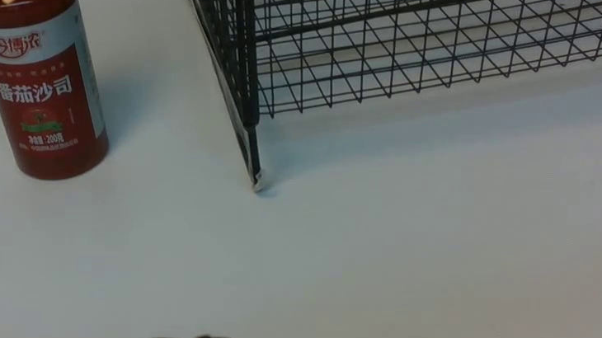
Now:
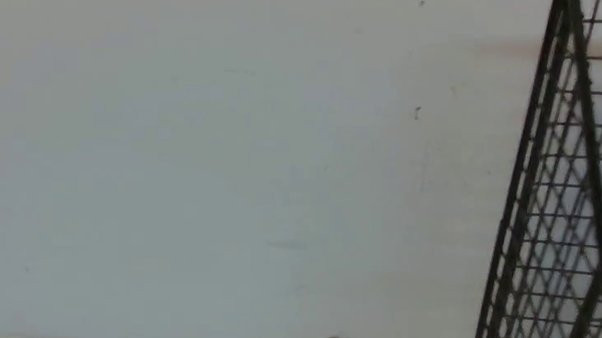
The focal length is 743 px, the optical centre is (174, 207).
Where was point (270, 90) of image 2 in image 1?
out of view
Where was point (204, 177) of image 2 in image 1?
out of view
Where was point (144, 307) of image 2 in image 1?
out of view
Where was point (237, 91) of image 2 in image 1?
out of view
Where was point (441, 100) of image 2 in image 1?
out of view
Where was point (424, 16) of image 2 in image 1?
out of view
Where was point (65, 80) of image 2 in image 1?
out of view
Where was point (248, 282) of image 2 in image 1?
out of view
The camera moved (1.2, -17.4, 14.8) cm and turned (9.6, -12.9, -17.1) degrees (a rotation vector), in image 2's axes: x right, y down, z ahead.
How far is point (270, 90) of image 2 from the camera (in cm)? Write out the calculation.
Match in image 1: out of view, so can't triangulate
Depth by eye ≈ 34.3 cm
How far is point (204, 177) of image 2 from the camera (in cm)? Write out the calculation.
Match in image 1: out of view, so can't triangulate
Depth by eye ≈ 37.6 cm
